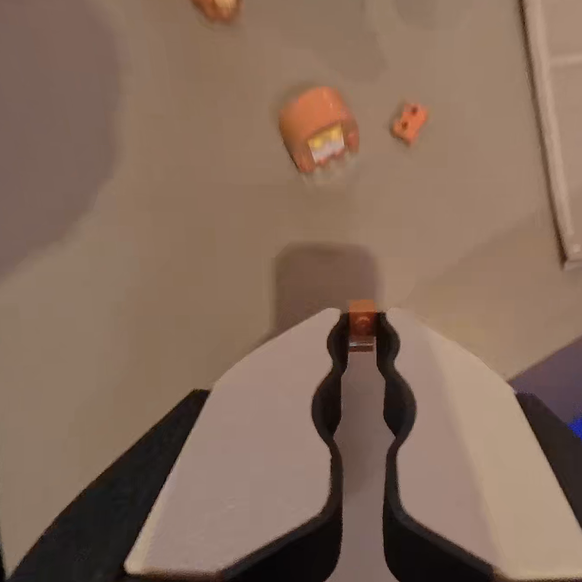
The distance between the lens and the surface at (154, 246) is 24.9cm.
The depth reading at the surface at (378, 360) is 11.9cm.
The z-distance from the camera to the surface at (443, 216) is 22.2cm.
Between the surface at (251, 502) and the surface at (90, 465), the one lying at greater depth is the surface at (90, 465).
